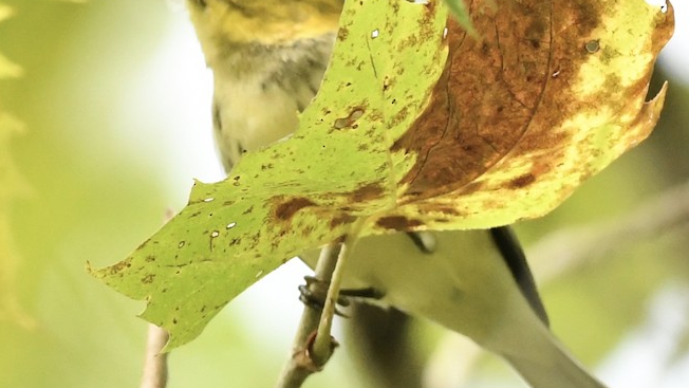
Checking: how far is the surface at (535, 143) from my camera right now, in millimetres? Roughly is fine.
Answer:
306 millimetres.
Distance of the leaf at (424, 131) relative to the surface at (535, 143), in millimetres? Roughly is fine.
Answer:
It's about 19 millimetres.
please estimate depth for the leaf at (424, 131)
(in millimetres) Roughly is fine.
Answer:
Approximately 300 millimetres.
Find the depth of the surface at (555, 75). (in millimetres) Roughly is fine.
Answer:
Maybe 303 millimetres.
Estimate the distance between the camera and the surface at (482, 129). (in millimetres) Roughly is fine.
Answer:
Depth: 305 millimetres.
